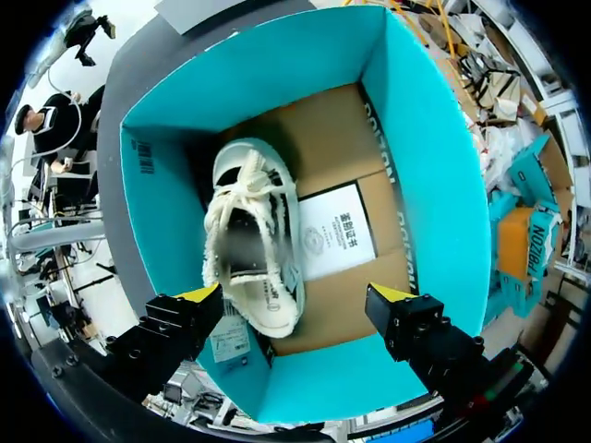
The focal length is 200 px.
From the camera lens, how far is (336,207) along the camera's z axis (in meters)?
0.257

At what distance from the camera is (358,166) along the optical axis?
24.6 centimetres

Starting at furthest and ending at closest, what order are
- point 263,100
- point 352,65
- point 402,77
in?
point 263,100 > point 352,65 > point 402,77

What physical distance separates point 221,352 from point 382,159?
1.039ft

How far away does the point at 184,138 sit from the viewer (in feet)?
0.739

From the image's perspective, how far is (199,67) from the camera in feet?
0.388

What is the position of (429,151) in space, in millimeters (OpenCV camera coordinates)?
(123, -61, 140)

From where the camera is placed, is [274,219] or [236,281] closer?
[236,281]

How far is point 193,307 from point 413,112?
0.219 meters

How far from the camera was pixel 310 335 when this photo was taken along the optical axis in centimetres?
27.8

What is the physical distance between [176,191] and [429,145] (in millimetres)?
273

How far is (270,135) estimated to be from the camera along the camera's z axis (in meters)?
0.256

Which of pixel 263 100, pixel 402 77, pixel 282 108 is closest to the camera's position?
pixel 402 77

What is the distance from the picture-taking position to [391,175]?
22.7 cm

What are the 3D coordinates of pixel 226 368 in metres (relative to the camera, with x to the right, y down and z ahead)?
(-0.080, 0.176, 0.168)

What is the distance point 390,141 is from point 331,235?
146 millimetres

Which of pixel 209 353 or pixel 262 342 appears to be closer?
pixel 209 353

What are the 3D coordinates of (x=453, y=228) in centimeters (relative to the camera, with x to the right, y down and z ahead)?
(14.6, 0.9, 13.6)

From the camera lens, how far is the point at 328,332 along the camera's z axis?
10.79 inches

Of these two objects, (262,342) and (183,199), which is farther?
(262,342)

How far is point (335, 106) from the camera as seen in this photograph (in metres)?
0.238

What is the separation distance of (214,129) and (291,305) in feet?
0.867

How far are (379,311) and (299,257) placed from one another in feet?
0.588
